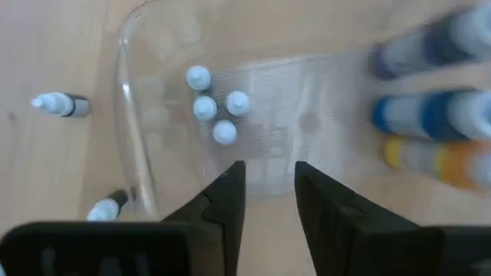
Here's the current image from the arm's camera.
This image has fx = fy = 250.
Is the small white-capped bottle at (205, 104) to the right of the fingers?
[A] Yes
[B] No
[B]
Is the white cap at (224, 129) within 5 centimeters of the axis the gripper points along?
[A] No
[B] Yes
[B]
